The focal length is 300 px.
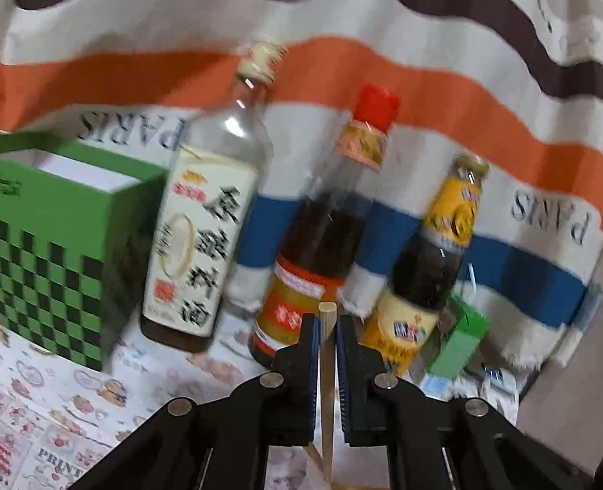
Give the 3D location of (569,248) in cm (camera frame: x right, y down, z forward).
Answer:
(27.3, 0.3, 21.1)

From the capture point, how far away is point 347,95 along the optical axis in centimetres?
21.6

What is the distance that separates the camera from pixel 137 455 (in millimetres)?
47

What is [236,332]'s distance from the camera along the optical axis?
0.280 meters

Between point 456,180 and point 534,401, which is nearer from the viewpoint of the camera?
point 456,180

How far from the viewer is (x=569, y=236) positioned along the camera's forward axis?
211 mm

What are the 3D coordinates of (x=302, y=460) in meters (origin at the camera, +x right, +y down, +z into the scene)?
(-0.003, 0.232, 0.259)

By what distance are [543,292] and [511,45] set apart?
26.2 cm

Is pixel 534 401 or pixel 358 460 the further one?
pixel 534 401

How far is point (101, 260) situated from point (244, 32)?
0.772ft

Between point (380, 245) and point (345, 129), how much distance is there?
0.109 meters

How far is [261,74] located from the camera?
0.599ft

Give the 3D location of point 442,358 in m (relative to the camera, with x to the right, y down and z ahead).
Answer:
(0.148, 0.122, 0.273)

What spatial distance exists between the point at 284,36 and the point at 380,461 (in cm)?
43.2

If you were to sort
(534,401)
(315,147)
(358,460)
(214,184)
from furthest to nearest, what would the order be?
(534,401) → (358,460) → (315,147) → (214,184)

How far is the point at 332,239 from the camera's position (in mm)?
228

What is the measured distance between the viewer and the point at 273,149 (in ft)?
0.733

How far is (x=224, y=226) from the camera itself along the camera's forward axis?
7.92 inches

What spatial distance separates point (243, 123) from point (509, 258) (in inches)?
12.95

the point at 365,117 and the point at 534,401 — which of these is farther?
the point at 534,401

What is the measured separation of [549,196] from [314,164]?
272mm

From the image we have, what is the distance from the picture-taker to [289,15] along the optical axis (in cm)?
22.3

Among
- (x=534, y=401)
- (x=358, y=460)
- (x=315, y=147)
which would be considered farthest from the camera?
(x=534, y=401)
